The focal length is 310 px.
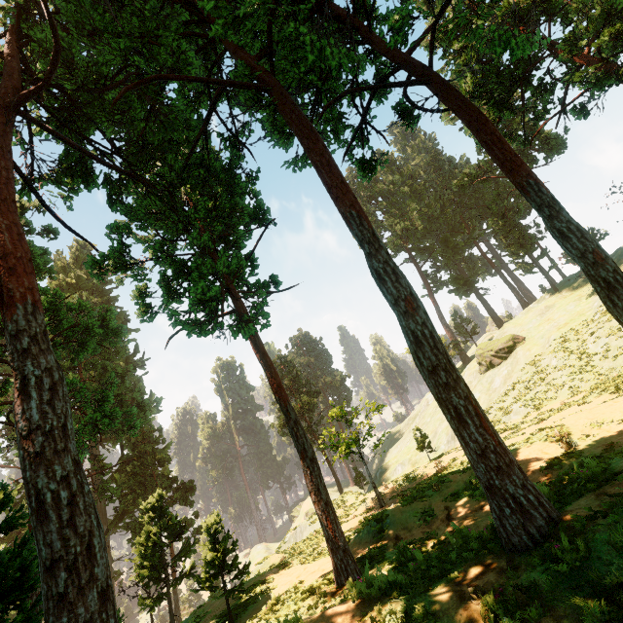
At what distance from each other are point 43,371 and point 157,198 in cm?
1067

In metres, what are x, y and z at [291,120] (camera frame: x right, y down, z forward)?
(-0.58, -5.54, 9.02)

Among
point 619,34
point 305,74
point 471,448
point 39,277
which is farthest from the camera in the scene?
point 39,277

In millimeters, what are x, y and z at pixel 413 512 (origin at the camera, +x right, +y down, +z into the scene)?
(4011, 7925, 12281)

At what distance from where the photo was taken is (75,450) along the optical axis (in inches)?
193

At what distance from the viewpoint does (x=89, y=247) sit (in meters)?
59.8

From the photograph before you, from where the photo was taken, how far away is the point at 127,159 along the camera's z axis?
12422 millimetres

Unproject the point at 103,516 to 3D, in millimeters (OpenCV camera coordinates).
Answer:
(-28189, 27793, 42250)

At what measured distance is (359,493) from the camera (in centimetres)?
3102

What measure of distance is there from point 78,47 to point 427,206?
62.2 meters

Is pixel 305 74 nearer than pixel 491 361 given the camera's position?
Yes

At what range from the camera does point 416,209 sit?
59.2 meters

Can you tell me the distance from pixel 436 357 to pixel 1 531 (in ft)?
37.1

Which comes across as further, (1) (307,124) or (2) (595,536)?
(1) (307,124)

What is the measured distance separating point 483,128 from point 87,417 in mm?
20679

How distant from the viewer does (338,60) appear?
7250mm

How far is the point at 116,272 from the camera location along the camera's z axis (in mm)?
12930

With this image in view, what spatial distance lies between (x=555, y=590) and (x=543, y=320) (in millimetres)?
42425

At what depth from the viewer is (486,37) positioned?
25.9 feet

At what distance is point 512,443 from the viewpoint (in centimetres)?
1442

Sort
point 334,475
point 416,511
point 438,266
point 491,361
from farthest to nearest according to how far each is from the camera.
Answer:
point 438,266 → point 334,475 → point 491,361 → point 416,511

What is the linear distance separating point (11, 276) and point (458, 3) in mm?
12462
